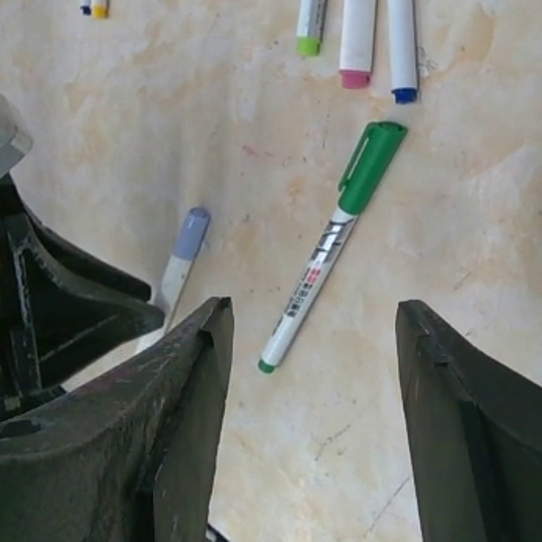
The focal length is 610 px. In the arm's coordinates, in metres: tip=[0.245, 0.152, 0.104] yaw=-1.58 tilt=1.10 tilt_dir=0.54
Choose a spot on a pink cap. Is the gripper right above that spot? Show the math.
Pink cap: pixel (355, 78)
Going straight down, the gripper lands at: (509, 276)
Offset right in the image ≈ -0.064 m
Offset up in the image ≈ 0.077 m
Image right, in the arm's axes = (cos(yaw), sin(yaw)) = (cos(-1.58), sin(-1.58)) = (-0.009, -1.000)
Image up, in the arm's axes = (-sin(yaw), cos(yaw)) = (1.000, -0.009)
Move = offset right * image right + offset up * image up = -0.064 * (-0.009, -1.000) + 0.077 * (1.000, -0.009) = (0.078, 0.063) m
Target = tip + move = (0.245, 0.152) + (0.078, 0.063) = (0.323, 0.215) m
Length of the move = sqrt(0.078^2 + 0.063^2) = 0.100 m
Lined up (within 0.02 m)? 0.100 >= 0.02, so no
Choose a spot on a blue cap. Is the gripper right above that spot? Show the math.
Blue cap: pixel (196, 224)
Going straight down, the gripper lands at: (509, 276)
Offset right in the image ≈ -0.192 m
Offset up in the image ≈ 0.016 m
Image right, in the arm's axes = (cos(yaw), sin(yaw)) = (cos(-1.58), sin(-1.58)) = (-0.009, -1.000)
Image up, in the arm's axes = (-sin(yaw), cos(yaw)) = (1.000, -0.009)
Move = offset right * image right + offset up * image up = -0.192 * (-0.009, -1.000) + 0.016 * (1.000, -0.009) = (0.018, 0.192) m
Target = tip + move = (0.245, 0.152) + (0.018, 0.192) = (0.263, 0.344) m
Length of the move = sqrt(0.018^2 + 0.192^2) = 0.193 m
Lined up (within 0.02 m)? 0.193 >= 0.02, so no
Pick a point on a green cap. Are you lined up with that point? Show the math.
Green cap: pixel (383, 138)
Going straight down, the gripper lands at: (509, 276)
Offset right in the image ≈ -0.048 m
Offset up in the image ≈ 0.052 m
Image right, in the arm's axes = (cos(yaw), sin(yaw)) = (cos(-1.58), sin(-1.58)) = (-0.009, -1.000)
Image up, in the arm's axes = (-sin(yaw), cos(yaw)) = (1.000, -0.009)
Move = offset right * image right + offset up * image up = -0.048 * (-0.009, -1.000) + 0.052 * (1.000, -0.009) = (0.052, 0.048) m
Target = tip + move = (0.245, 0.152) + (0.052, 0.048) = (0.297, 0.200) m
Length of the move = sqrt(0.052^2 + 0.048^2) = 0.071 m
Lined up (within 0.02 m)? 0.071 >= 0.02, so no
